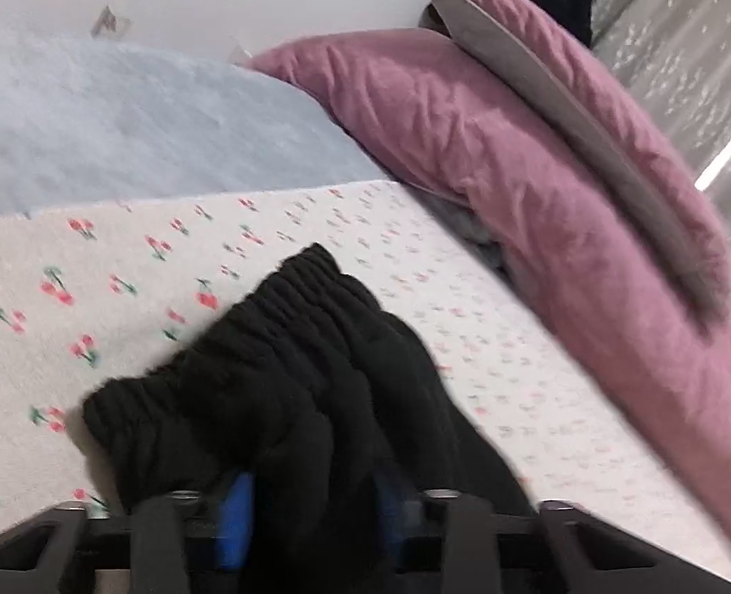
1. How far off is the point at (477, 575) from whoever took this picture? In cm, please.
6.8 cm from the camera.
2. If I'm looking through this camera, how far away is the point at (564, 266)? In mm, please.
615 mm or so.
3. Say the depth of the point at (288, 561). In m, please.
I'd estimate 0.123 m.
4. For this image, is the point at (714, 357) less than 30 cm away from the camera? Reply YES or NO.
NO
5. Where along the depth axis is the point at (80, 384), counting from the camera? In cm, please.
Its depth is about 15.2 cm.
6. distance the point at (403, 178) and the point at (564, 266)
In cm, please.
Straight line: 23.3 cm.
